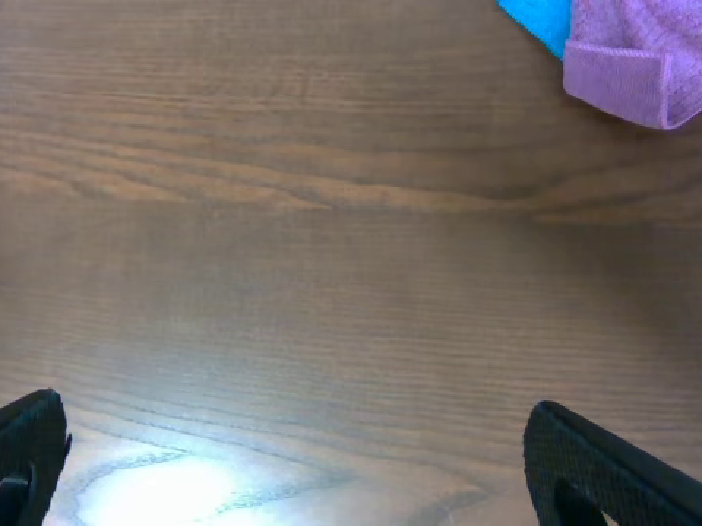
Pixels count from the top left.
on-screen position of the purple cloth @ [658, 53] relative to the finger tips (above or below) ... above
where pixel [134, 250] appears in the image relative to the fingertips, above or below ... above
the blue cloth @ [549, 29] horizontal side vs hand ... right
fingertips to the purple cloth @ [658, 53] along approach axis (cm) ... 26.0
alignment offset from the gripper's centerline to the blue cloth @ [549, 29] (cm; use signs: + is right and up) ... (18.6, 8.2)
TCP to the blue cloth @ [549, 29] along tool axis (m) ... 0.314
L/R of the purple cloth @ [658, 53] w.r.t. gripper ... right
